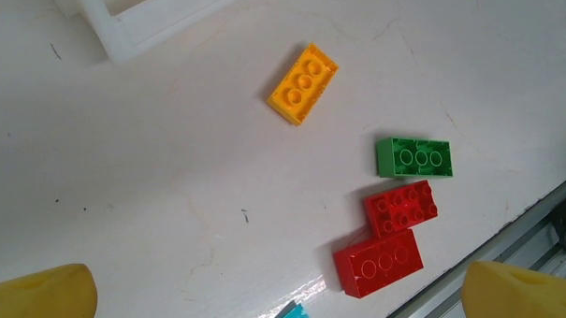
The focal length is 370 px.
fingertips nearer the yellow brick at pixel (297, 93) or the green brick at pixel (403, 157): the yellow brick
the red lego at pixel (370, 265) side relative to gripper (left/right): right
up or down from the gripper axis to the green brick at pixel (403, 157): down
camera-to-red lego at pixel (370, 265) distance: 27 cm
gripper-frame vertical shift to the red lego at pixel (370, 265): down: 12 cm
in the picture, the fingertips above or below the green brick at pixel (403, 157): below
